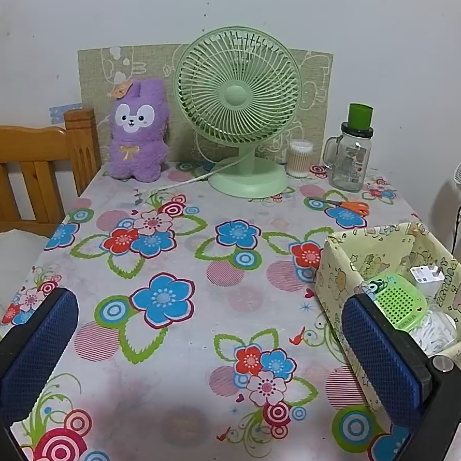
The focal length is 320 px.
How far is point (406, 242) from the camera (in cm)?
37.2
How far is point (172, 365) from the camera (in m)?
0.308
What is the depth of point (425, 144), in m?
0.739
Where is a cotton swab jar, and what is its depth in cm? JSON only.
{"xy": [301, 149], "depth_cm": 67.6}
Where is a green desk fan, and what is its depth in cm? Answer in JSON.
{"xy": [237, 80], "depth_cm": 47.5}
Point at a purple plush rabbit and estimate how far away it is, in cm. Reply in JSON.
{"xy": [140, 117], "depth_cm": 64.3}
